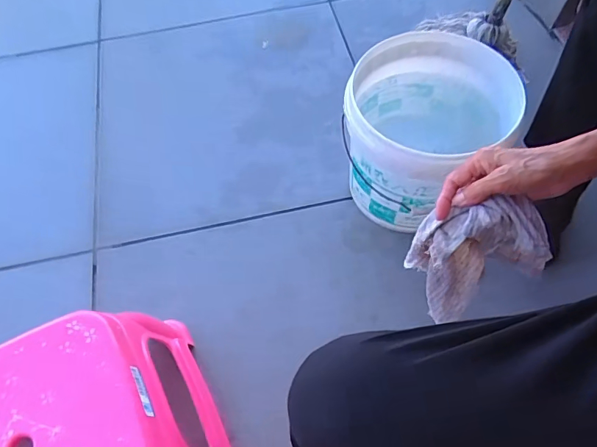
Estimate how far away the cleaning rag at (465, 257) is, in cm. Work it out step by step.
Edges: (407, 269), (528, 199)
True size ≈ 16.3 cm
Size in pixels = √((528 − 407)² + (269 − 199)²) = 140 px
Focal length ≈ 430 px
Depth = focal length × true size / size in pixels = 430 × 16.3 / 140 = 50.1 cm
